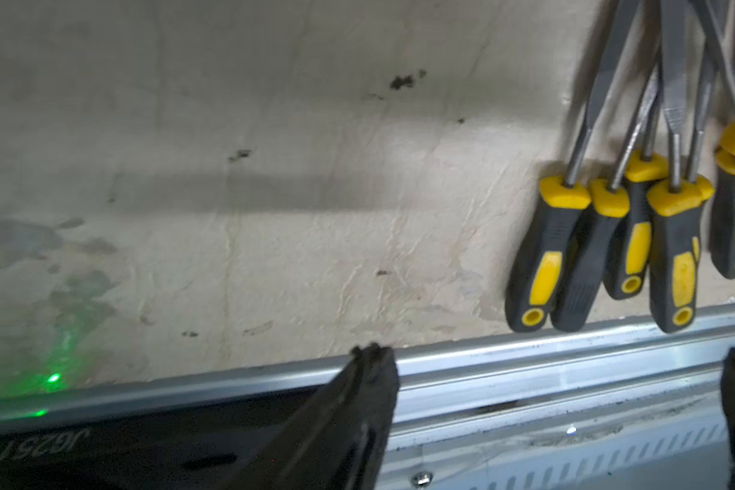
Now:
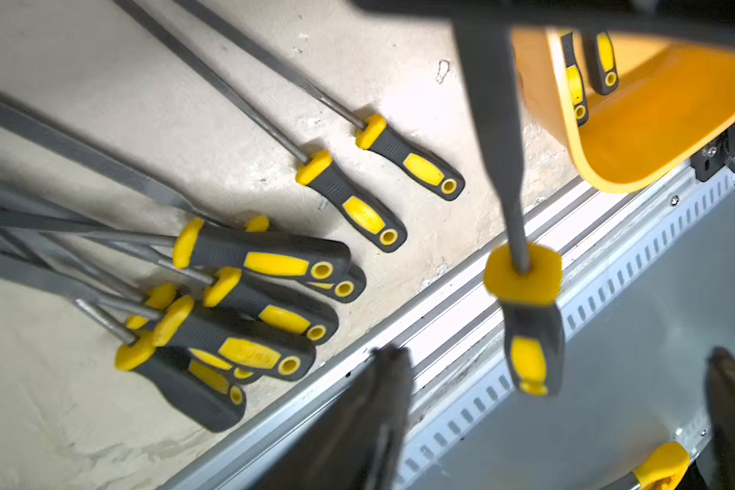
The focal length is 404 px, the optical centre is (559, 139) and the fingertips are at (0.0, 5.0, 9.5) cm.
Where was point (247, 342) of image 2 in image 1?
[691, 268]
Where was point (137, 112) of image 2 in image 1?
out of view
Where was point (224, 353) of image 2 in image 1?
[673, 260]
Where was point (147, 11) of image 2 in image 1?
out of view
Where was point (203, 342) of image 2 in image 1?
[678, 237]
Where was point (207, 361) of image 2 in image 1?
[634, 250]
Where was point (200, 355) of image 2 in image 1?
[633, 241]
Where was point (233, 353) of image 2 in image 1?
[677, 268]
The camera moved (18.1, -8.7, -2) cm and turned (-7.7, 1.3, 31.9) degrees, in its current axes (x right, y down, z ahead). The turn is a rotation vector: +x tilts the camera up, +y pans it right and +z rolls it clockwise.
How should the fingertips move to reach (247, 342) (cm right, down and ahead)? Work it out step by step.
In image 1: (691, 268)
Lens distortion: small
Without the rotation = (691, 268) rotated by (7.7, -1.3, -31.9) degrees = (711, 129)
Disparity in x = 711 - 247 = 464 px
Pixels from centre = 711 - 559 = 152 px
Depth = (focal length * move right - pixels from centre * move ahead) / disparity = (404 * 18.1 - 152 * (-2)) / 464 = (7312.4 - (-304)) / 464 = 7616.4 / 464 = 16.4 cm
Right of the camera ~ -12.7 cm
Down from the camera ~ 7.7 cm
Offset = (right, down, depth) - fingertips = (-12.7, 7.7, 16.4) - (0.0, 5.0, 9.5) = (-12.7, 2.7, 6.9) cm
Is that point where the fingertips would close? no
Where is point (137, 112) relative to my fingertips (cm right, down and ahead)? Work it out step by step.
In image 1: out of view, so can't triangulate
Depth ~ 14.1 cm
Right of the camera = (x - centre x) * depth / focal length = (137 - 559) * 14.1 / 404 = -14.7 cm
Down from the camera = (y - centre y) * depth / focal length = (112 - 139) * 14.1 / 404 = -0.9 cm
Offset = (right, down, depth) - fingertips = (-14.7, -0.9, 14.1) - (0.0, 5.0, 9.5) = (-14.7, -5.9, 4.6) cm
Is that point where the fingertips would close? no
